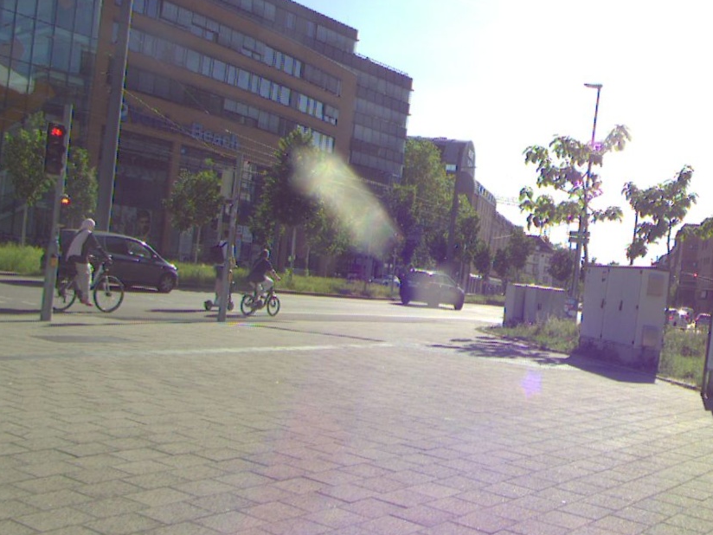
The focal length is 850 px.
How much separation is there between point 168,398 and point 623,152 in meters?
18.6

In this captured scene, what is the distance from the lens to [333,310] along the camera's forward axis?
3012cm

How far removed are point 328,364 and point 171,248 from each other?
72095 millimetres

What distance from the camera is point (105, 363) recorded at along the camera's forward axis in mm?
10595

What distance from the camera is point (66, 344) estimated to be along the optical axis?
40.2 ft

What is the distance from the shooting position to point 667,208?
101 ft

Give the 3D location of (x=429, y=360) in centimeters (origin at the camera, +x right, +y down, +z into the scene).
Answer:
(122, 147, 1409)

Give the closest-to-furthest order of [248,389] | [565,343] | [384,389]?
[248,389] → [384,389] → [565,343]

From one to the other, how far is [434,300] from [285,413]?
110 feet

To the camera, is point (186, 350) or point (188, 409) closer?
point (188, 409)

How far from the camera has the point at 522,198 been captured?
24.3 meters

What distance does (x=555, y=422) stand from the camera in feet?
27.9

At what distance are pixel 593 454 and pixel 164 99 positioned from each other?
77390 millimetres

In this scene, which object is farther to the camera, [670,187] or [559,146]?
[670,187]

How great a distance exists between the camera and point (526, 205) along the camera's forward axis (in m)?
23.9

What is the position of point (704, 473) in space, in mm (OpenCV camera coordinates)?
(2806, 1614, 6492)

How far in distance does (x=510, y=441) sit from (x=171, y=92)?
7764 cm

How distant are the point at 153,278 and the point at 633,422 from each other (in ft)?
64.9

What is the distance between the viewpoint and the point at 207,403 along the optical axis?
27.0 feet

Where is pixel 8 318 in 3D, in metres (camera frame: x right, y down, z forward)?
(-5.85, 0.87, 16.31)

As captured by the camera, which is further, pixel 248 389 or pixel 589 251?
pixel 589 251

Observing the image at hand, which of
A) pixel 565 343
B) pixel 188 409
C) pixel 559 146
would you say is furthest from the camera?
pixel 559 146

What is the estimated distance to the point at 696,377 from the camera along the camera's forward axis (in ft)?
47.9
